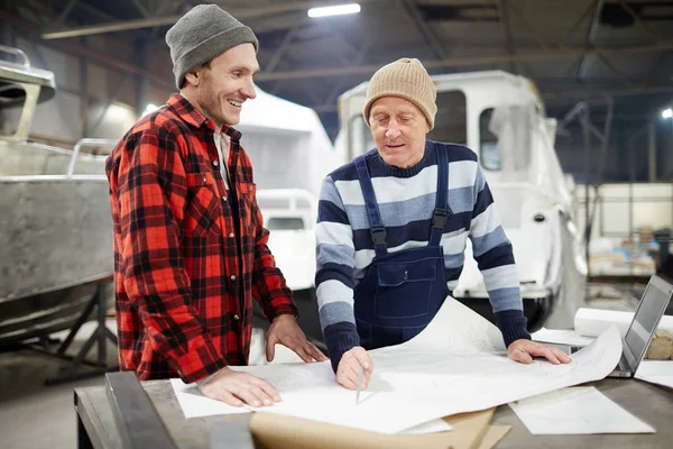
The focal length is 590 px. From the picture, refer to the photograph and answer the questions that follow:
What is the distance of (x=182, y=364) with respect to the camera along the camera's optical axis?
3.53ft

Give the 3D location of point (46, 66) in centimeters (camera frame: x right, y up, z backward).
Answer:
(-490, 267, -995)

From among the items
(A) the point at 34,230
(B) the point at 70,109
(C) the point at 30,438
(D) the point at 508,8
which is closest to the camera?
(C) the point at 30,438

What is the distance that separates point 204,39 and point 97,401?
0.75m

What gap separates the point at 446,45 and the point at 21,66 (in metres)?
8.14

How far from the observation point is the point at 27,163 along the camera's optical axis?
5.02 meters

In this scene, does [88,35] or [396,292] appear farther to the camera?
[88,35]

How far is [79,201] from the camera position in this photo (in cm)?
425

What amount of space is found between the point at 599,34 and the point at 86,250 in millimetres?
9377

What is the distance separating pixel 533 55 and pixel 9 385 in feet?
29.9

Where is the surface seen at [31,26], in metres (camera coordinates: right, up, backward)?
(-4.82, 3.13, -9.31)

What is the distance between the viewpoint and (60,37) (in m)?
9.88

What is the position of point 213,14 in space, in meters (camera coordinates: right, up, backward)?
(-0.27, 0.45, -1.27)

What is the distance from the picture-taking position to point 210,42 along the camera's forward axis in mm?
1244

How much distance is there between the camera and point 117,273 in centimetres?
128

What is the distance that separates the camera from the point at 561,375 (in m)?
1.14

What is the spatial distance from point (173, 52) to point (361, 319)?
77 cm

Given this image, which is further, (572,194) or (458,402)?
(572,194)

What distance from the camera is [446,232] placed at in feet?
4.65

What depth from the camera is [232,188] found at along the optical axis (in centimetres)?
137

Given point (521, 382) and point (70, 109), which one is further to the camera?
point (70, 109)

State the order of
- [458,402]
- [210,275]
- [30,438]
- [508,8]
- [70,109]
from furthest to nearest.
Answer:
[70,109] > [508,8] > [30,438] > [210,275] > [458,402]

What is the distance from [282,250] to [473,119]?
161cm
